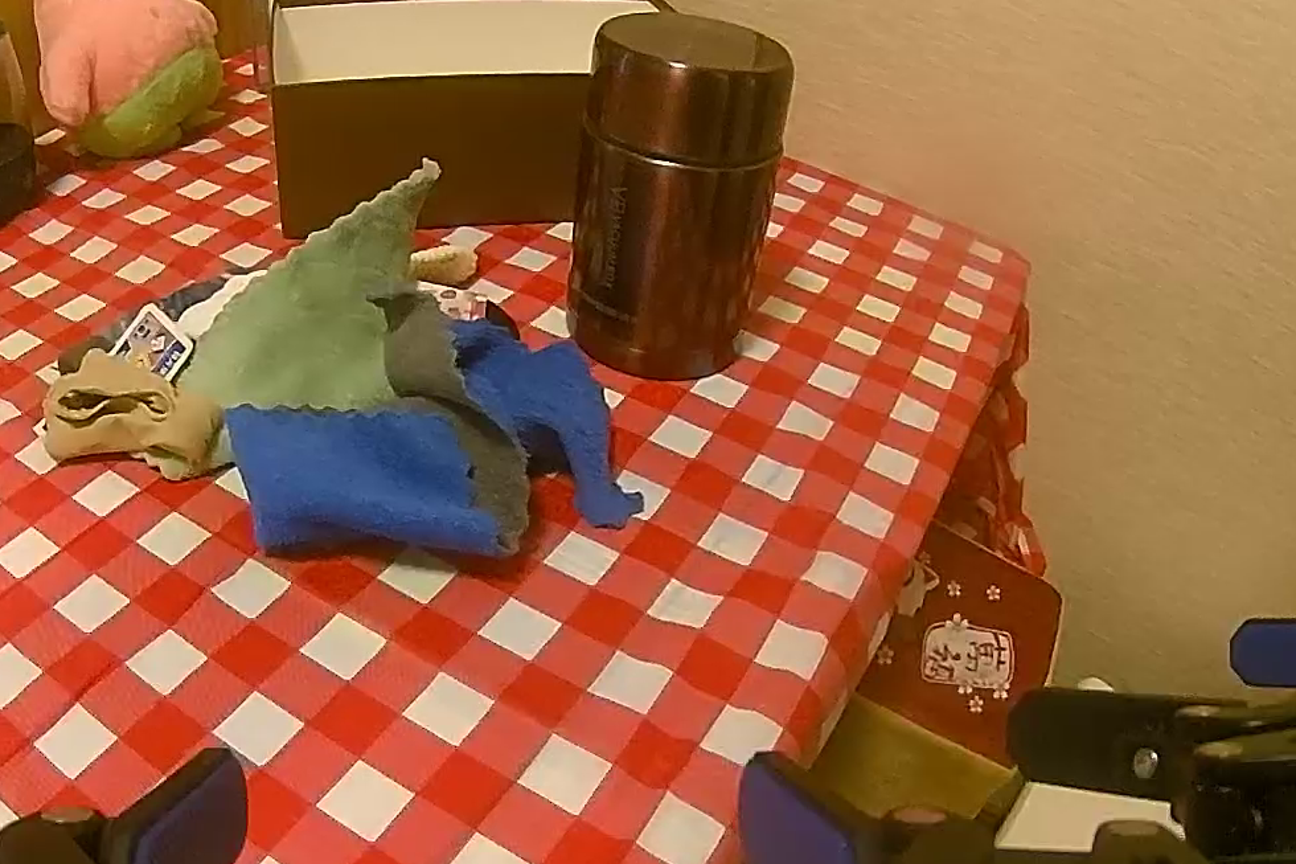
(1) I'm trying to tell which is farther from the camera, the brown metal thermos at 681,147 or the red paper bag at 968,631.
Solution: The red paper bag
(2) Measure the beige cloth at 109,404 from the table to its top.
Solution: Roughly 2.8 cm
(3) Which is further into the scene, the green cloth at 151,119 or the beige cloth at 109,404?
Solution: The green cloth
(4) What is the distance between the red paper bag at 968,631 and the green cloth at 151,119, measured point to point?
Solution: Roughly 81.5 cm
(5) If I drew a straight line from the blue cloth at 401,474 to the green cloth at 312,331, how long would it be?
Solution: Roughly 11.7 cm
